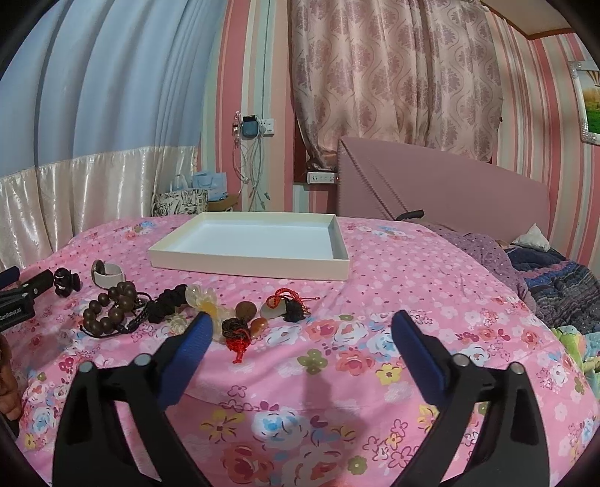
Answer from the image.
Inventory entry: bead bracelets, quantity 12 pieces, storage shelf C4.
How much more distant from the viewpoint is the pink headboard located at column 450, row 194 than the bag located at column 180, row 200, in inches? Digits only.
10.8
Distance between the empty white tray located at column 247, row 267 and the bag located at column 180, row 200 please
(Unit: inches) Digits only.
27.0
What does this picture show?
A bed with a floral pink cover holds a shallow white tray and a row of beaded jewellery and other small items, with a gripper's dark jaws in the foreground.
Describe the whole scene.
This is a bedroom with striped wallpaper, patterned curtains and a bed with a padded headboard. Bracelets and other small items lie on the flowery bedspread near an empty shallow tray. Dark gripper jaws with blue pads reach in from the bottom of the view, and a socket with cables is on the wall behind.
Is the camera more than 20 in away from the empty white tray located at column 247, row 267? True or false?
false
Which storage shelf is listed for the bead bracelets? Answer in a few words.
Shelf C4
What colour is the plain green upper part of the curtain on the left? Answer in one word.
Blue
